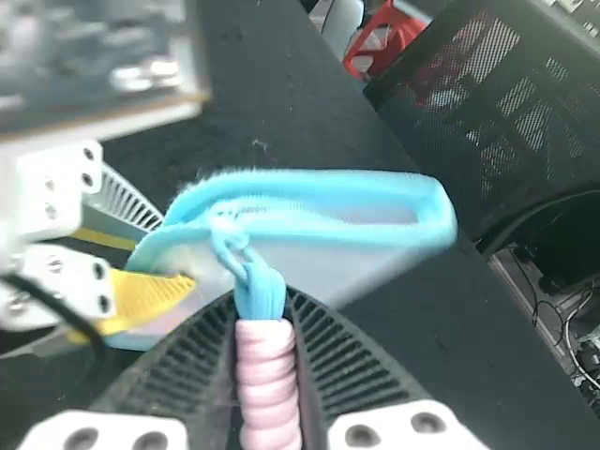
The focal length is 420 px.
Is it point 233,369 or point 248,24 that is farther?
point 248,24

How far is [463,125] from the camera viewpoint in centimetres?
63.1

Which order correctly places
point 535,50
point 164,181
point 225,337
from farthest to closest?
point 535,50, point 164,181, point 225,337

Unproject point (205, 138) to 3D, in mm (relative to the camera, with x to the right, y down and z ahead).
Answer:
(-91, -84, 433)

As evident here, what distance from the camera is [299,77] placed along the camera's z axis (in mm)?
544

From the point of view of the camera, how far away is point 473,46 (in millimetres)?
569

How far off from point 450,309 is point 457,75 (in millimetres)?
346

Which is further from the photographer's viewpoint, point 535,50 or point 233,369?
point 535,50

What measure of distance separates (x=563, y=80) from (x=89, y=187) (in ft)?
1.911

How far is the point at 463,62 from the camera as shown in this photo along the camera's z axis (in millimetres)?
588

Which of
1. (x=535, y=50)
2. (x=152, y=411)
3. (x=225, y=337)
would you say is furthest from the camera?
(x=535, y=50)

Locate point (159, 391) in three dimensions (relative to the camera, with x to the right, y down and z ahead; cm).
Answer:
(-2.6, 3.3, 8.2)

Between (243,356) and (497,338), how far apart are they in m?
0.414

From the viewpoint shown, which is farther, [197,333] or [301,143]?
[301,143]

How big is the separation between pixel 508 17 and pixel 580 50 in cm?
9.3

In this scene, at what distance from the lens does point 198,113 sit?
0.447m

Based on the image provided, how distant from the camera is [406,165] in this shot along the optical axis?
21.13 inches

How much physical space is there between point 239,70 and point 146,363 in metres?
0.469

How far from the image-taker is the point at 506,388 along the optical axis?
0.413m

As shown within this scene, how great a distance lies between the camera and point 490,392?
404 millimetres

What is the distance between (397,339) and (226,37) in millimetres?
407

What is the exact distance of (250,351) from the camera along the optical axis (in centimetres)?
10.1

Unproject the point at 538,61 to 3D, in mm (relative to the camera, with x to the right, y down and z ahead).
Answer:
(308, -201, 539)
